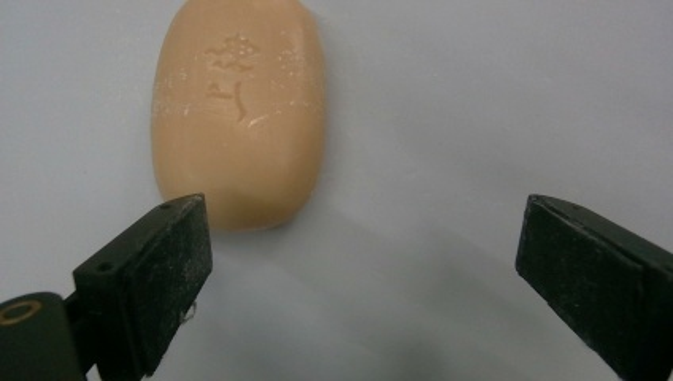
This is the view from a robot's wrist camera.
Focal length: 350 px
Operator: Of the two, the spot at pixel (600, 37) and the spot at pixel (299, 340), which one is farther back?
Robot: spot at pixel (600, 37)
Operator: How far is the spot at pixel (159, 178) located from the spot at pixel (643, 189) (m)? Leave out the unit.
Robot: 0.167
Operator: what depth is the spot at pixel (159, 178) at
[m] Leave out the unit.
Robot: 0.107
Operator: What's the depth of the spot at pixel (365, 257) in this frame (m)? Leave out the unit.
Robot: 0.119
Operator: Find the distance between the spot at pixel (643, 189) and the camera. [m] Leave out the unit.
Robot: 0.123
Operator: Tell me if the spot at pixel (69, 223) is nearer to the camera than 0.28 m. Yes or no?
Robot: Yes
